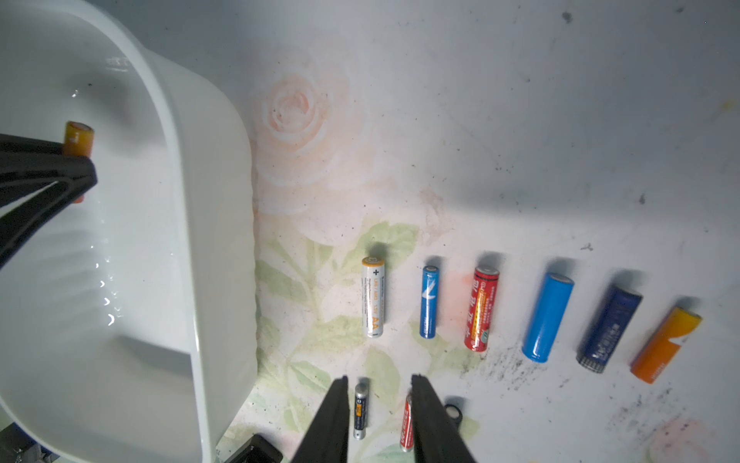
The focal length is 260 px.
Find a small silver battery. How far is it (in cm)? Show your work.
Position in the image: (374, 266)
Endpoints: (373, 257), (373, 337)
Apparent span = 337 − 257 = 80 px
Real span ≈ 5.1 cm
Depth = focal length × real span / apparent span = 260 × 5.1 / 80 = 16.6 cm
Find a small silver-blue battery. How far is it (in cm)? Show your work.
Position in the image: (430, 277)
Endpoints: (427, 338), (431, 265)
Apparent span = √((431 − 427)² + (338 − 265)²) = 73 px
Real span ≈ 4.5 cm
Depth = focal length × real span / apparent span = 260 × 4.5 / 73 = 16.0 cm
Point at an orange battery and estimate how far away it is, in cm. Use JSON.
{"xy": [671, 343], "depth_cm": 14.0}
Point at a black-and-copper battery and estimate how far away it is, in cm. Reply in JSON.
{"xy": [360, 389], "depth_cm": 19.3}
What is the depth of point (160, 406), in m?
0.20
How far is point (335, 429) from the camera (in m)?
0.07
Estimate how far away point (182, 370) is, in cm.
22.0
